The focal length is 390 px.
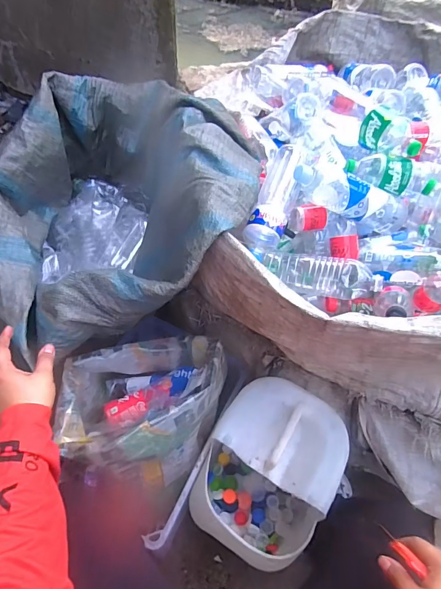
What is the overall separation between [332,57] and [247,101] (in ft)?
1.005

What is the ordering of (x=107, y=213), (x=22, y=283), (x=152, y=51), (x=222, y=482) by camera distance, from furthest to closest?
(x=152, y=51)
(x=222, y=482)
(x=107, y=213)
(x=22, y=283)

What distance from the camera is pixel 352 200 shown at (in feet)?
2.421

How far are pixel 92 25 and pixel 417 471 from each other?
1.666m

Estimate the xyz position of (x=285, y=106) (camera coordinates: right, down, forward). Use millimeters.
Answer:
(160, -464, 955)

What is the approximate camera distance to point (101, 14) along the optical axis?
132.7 cm

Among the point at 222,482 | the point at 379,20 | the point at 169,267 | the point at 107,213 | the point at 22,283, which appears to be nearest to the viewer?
the point at 22,283

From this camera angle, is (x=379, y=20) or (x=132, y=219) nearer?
(x=132, y=219)

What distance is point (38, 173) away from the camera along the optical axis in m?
0.774

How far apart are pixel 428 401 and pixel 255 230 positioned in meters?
0.446

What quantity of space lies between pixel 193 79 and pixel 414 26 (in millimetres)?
1160

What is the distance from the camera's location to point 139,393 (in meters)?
0.780

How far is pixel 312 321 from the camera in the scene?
51.7 cm

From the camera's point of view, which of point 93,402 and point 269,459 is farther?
point 93,402

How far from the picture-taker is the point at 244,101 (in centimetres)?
110.9

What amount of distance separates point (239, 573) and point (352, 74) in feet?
4.163

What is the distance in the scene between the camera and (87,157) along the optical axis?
0.922m

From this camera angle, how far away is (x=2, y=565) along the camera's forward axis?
32.7 centimetres

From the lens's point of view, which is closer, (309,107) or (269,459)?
(269,459)

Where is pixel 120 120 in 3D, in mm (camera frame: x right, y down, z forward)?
(-216, -376, 840)

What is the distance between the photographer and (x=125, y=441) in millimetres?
615

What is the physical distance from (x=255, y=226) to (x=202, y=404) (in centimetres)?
35.5

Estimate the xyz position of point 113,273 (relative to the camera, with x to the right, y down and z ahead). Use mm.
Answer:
(-164, -33, 597)
